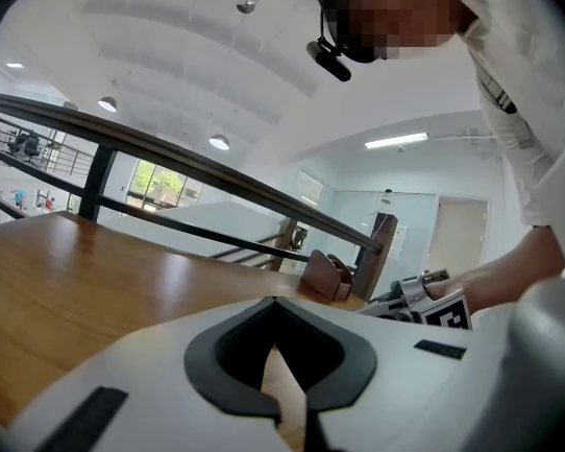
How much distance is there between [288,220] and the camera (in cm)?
229.9

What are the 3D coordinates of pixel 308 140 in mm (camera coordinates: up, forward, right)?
(1362, 2298, 421)

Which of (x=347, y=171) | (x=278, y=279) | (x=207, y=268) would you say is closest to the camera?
(x=207, y=268)

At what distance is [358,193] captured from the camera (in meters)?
3.529

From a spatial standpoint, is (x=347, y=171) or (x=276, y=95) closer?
(x=276, y=95)

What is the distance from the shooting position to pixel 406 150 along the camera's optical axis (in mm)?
2632

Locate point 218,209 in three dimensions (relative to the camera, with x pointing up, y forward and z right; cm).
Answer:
(20.7, 186.4, -80.3)

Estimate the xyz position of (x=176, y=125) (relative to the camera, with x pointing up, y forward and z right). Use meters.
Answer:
(3.588, 4.307, -3.758)

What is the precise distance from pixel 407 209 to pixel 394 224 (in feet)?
6.778

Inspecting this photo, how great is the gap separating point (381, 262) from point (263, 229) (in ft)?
5.066

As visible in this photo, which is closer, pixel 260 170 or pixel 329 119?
pixel 329 119

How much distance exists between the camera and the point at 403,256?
248.8 cm

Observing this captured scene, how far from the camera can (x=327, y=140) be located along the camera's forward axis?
1907mm

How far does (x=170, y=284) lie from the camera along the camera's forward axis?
24.1 centimetres

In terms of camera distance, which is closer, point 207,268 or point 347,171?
point 207,268

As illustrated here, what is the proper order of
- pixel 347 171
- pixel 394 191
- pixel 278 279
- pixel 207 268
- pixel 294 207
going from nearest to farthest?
pixel 207 268, pixel 278 279, pixel 294 207, pixel 394 191, pixel 347 171

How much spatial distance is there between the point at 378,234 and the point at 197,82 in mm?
4628

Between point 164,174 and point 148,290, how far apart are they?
6.853m

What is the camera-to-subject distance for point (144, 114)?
361.4 centimetres

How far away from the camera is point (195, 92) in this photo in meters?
2.870

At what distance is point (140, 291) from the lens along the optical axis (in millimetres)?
181

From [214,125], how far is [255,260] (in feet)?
15.028

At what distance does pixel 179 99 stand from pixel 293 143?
366.0 cm
